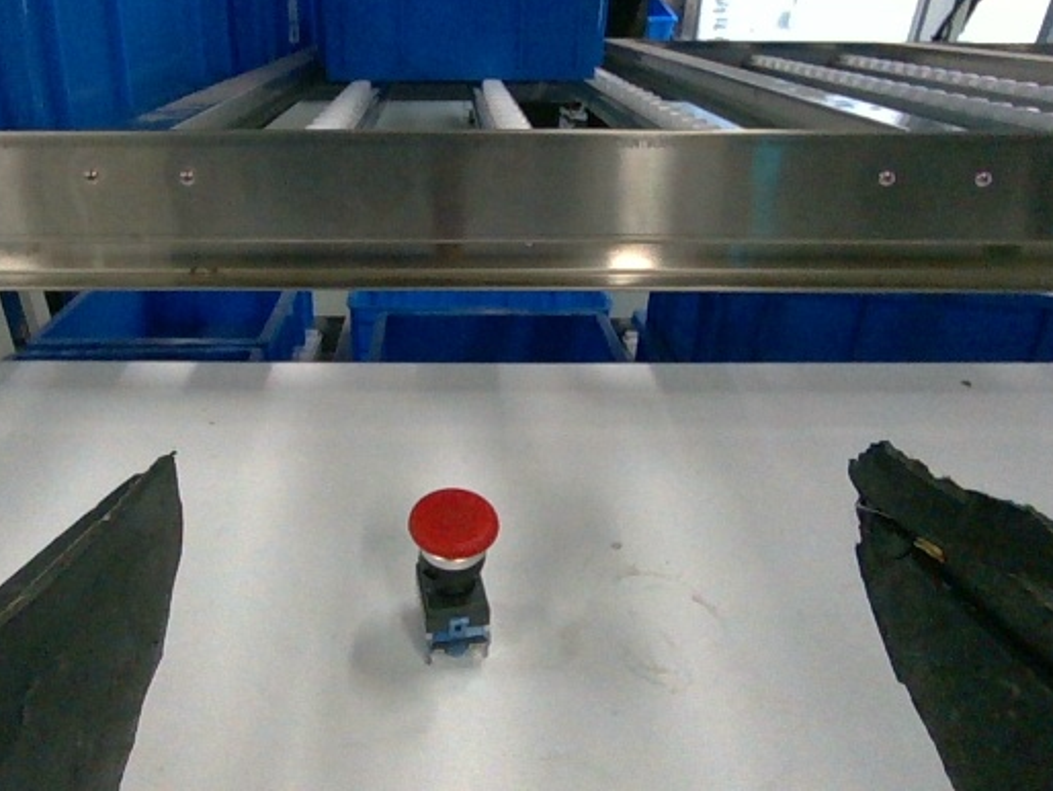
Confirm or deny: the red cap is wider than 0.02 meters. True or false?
true

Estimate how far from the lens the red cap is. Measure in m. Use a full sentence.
From the viewpoint of this photo, the red cap is 0.344 meters away.

